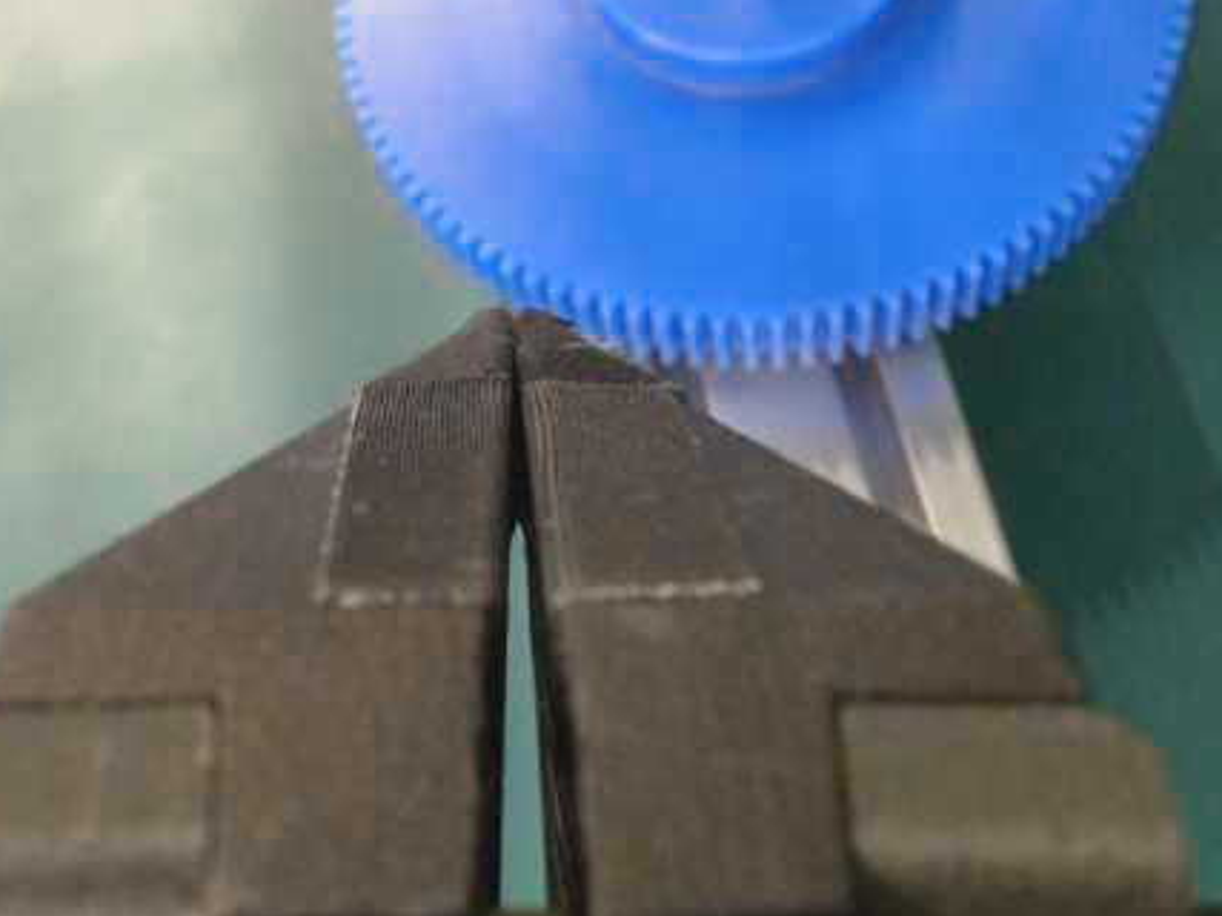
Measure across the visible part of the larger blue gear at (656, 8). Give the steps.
Real size ≈ 14.4 cm
Edges: (339, 8), (1189, 8)
Apparent size = 1189 - 339 = 850 px
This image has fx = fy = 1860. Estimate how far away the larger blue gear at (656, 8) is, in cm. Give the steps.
Depth = focal length · real size / apparent size = 1860 · 14.4 / 850 = 31.5 cm
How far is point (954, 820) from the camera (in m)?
0.08
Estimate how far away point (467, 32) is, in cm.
32.5
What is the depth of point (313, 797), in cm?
7.9
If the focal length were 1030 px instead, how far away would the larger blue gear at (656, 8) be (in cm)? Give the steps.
Depth = focal length · real size / apparent size = 1030 · 14.4 / 850 = 17.4 cm
